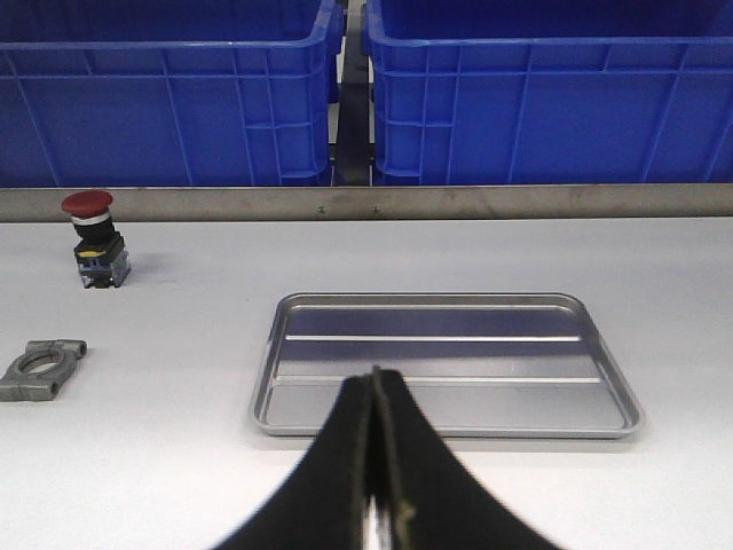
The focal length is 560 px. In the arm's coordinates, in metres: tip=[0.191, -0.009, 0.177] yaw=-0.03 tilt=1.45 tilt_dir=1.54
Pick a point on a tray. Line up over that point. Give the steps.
Tray: pixel (495, 366)
Spot straight below the gripper: below the picture
Offset right in the picture ≈ 0.086 m
Offset up in the picture ≈ 0.225 m
Picture right, in the arm's axes = (cos(yaw), sin(yaw)) = (cos(-0.03), sin(-0.03)) = (1.000, -0.030)
Picture up, in the arm's axes = (-sin(yaw), cos(yaw)) = (0.030, 1.000)
Move = offset right × picture right + offset up × picture up = 0.086 × (1.000, -0.030) + 0.225 × (0.030, 1.000) = (0.093, 0.222) m
Goal = tip + move = (0.191, -0.009) + (0.093, 0.222) = (0.284, 0.213) m
Distance to move = √(0.093² + 0.222²) = 0.241 m
Lined up before moving (within 0.02 m)? 0.241 ≥ 0.02, so no
